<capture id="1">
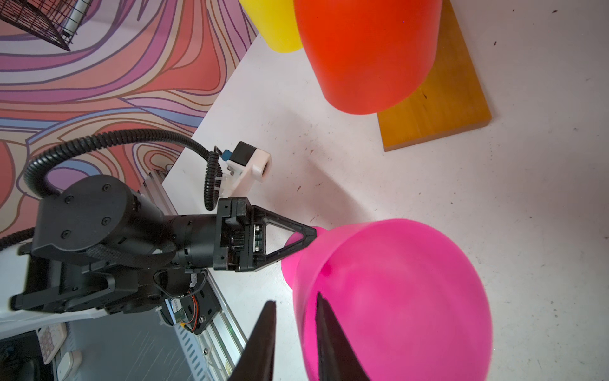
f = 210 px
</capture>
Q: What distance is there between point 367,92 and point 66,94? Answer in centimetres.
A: The distance separating point 367,92 and point 66,94 is roughly 55.9 cm.
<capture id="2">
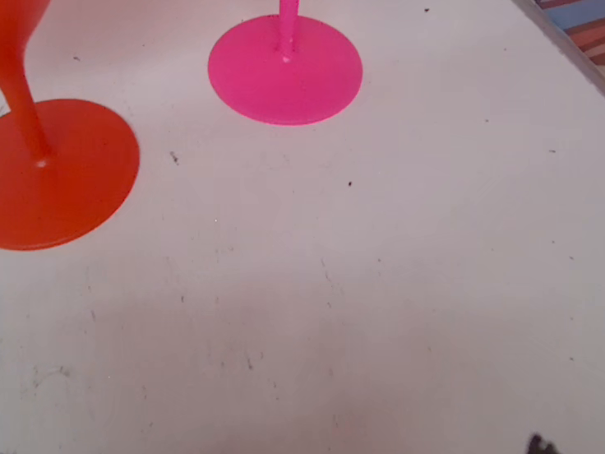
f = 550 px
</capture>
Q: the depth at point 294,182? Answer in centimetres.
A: The estimated depth of point 294,182 from the camera is 22.6 cm.
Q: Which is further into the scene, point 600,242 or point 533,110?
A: When point 600,242 and point 533,110 are compared by camera distance, the farther is point 533,110.
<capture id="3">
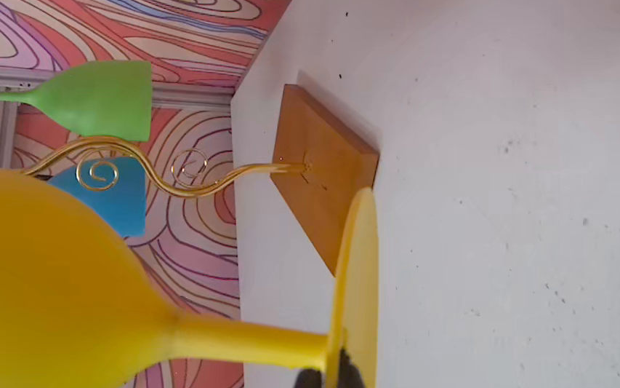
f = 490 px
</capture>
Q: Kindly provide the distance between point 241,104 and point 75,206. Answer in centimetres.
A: Measured in 3D, the distance from point 241,104 to point 75,206 is 73.8 cm.
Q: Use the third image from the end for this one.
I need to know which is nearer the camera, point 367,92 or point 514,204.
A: Of point 367,92 and point 514,204, the camera is closer to point 367,92.
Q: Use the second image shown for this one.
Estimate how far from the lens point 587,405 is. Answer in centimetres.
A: The camera is separated from point 587,405 by 18.7 cm.
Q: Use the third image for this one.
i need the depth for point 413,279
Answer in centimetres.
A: The estimated depth of point 413,279 from the camera is 39.7 cm.
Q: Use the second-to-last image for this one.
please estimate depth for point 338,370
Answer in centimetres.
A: As far as I can tell, point 338,370 is 18.6 cm from the camera.
